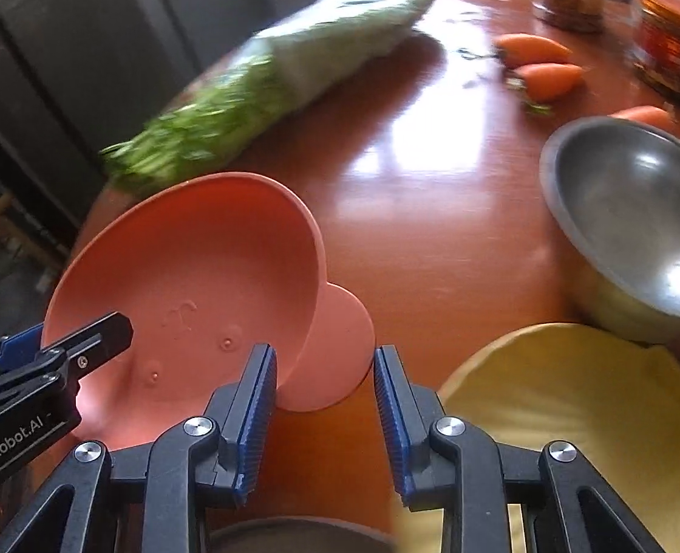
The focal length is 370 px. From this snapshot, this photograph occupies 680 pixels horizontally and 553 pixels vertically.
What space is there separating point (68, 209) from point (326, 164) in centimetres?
150.4

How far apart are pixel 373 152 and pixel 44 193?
157.1cm

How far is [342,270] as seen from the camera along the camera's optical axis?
0.211 metres

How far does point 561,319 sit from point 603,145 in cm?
9.2

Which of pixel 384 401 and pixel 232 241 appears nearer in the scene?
pixel 384 401

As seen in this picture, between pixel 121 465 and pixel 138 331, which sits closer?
pixel 121 465

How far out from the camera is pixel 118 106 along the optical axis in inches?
29.76

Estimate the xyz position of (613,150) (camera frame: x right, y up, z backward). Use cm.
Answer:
(14.3, 6.3, -14.8)

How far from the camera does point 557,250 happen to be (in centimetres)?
13.9

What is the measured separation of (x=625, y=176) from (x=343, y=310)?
0.529ft

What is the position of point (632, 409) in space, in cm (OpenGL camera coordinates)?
(13.2, -6.2, -12.3)

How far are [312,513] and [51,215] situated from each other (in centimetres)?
168.4

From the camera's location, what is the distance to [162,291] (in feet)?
0.590

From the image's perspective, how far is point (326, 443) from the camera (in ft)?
0.530

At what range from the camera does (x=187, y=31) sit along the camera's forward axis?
0.672 metres

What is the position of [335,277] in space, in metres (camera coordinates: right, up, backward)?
(-0.003, -0.001, -0.210)

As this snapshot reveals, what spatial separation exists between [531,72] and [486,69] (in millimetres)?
76

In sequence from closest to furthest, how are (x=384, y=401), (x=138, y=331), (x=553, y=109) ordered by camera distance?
1. (x=384, y=401)
2. (x=138, y=331)
3. (x=553, y=109)

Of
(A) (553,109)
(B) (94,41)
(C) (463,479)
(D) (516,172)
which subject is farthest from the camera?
(B) (94,41)

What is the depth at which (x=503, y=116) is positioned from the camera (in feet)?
0.839

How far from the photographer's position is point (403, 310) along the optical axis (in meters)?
0.190

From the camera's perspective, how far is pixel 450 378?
0.166 metres
